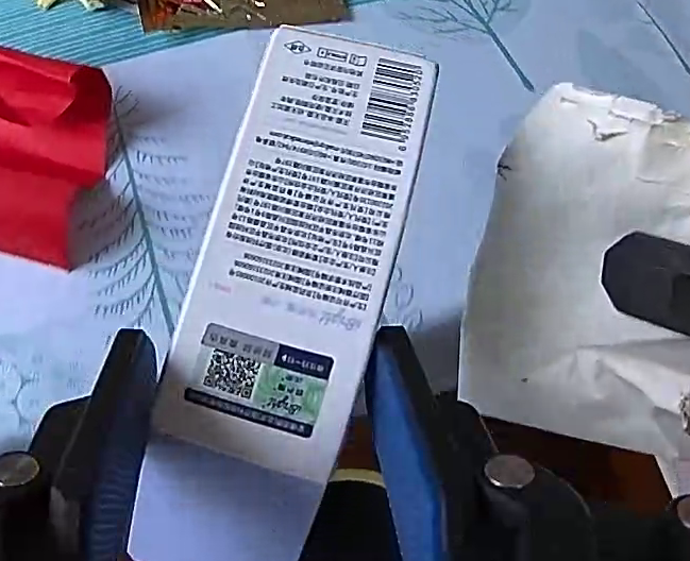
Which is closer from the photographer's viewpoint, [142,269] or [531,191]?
[531,191]

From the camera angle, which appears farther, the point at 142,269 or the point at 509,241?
the point at 142,269

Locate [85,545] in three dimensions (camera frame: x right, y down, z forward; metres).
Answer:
(-0.030, 0.034, 0.072)

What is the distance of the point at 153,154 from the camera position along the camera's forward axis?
0.990 feet

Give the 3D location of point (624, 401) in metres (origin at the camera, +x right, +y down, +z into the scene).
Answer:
(0.067, 0.030, 0.145)

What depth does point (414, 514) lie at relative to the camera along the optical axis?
0.289ft

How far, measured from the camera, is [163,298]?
0.275 metres

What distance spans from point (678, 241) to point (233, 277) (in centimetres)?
9.9

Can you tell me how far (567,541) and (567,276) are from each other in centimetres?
8.9

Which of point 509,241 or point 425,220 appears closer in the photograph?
point 509,241

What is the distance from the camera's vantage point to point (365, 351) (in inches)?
4.61

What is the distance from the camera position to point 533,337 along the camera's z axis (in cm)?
15.8

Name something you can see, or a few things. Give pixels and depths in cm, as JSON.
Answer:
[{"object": "desk", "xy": [624, 18], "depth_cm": 36.6}, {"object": "white carton", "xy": [307, 231], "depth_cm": 12.0}]

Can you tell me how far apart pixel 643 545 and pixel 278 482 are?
0.065 metres

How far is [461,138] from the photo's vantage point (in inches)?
12.58

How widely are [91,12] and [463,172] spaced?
22.8 cm

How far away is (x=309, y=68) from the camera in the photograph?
125 millimetres

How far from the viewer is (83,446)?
0.084 meters
